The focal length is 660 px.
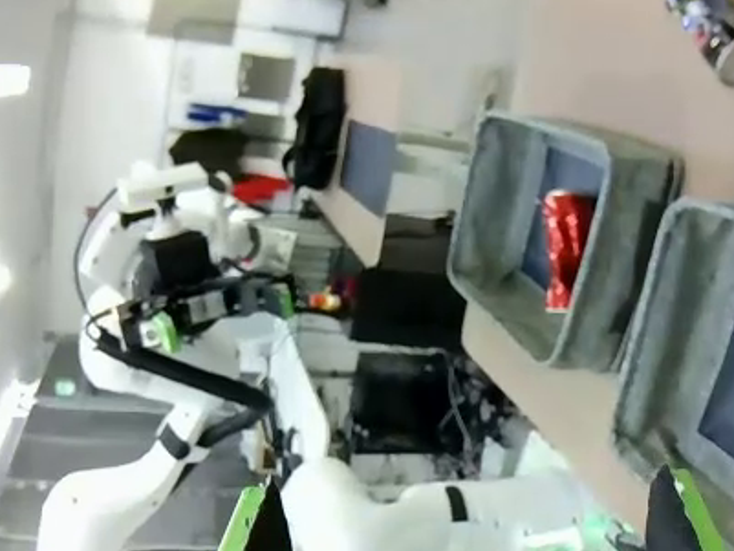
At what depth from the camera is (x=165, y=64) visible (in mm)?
5316

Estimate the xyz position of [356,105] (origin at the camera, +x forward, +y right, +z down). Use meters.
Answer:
(2.152, -0.040, -0.554)

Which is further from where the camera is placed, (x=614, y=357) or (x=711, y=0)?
(x=614, y=357)

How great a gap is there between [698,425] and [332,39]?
5.529m

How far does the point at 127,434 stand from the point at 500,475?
3.096m

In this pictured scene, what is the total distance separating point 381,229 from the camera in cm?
186.8

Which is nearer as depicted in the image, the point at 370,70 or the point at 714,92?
the point at 714,92

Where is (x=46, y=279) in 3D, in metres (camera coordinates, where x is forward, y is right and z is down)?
(5.367, -2.760, -0.001)

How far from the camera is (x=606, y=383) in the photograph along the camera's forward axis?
0.650 m

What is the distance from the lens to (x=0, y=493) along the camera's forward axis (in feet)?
12.386

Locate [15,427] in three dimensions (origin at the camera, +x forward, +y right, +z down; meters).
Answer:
(4.220, -2.489, 1.023)

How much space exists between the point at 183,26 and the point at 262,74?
31.40 inches

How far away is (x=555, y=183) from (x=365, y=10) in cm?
477.3

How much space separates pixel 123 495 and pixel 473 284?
496 millimetres

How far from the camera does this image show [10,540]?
3.477 metres

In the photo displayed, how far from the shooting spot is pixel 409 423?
2.926 meters

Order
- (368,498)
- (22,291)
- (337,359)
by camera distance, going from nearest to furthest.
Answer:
(368,498)
(337,359)
(22,291)

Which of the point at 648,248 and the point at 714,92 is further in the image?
the point at 648,248

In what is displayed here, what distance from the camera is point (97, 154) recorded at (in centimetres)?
532.4

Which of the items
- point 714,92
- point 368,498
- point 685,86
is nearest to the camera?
point 714,92

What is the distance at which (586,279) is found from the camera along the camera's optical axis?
1.870 feet

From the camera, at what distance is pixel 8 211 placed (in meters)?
4.183

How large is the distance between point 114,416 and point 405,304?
3655 millimetres
